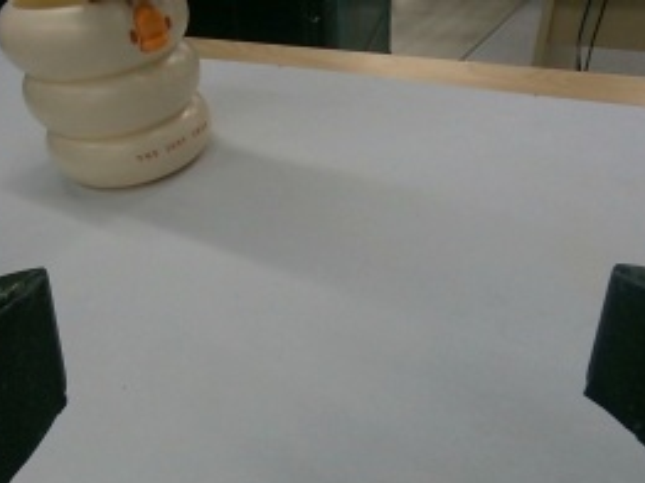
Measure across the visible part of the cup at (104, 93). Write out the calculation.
Actual size: about 9.8 cm
Opposite edges: (23, 93), (200, 93)
Size in pixels = 200 - 23 = 177 px
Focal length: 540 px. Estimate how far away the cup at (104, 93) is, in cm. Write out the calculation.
Depth = focal length * actual size / size in pixels = 540 * 9.8 / 177 = 29.9 cm
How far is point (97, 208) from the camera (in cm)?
30.9
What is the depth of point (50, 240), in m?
0.290
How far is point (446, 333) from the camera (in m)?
0.208
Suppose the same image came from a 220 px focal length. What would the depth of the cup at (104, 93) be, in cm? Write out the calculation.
Depth = focal length * actual size / size in pixels = 220 * 9.8 / 177 = 12.2 cm
